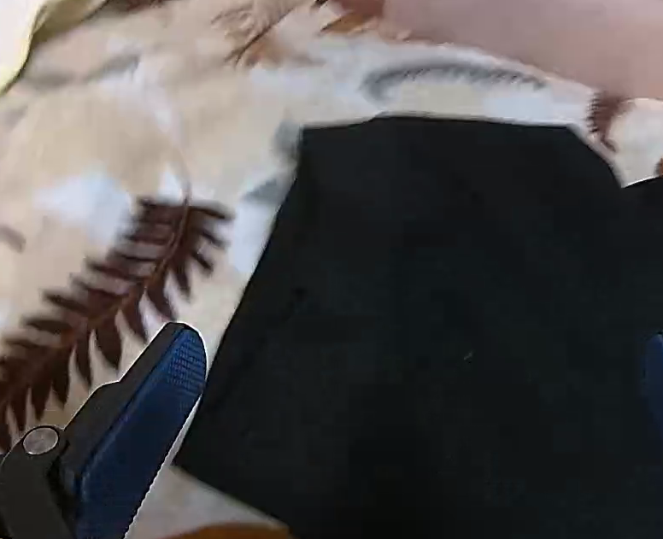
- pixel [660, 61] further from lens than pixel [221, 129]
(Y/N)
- Y.
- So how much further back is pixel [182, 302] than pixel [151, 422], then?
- 15.3 cm.
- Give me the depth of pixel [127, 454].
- 8.5 cm.
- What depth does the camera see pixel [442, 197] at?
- 28.0 cm.
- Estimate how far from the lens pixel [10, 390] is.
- 17.0 cm.
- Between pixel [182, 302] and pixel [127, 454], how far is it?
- 16.7 cm.
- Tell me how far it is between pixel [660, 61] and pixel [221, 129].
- 53.6 cm.
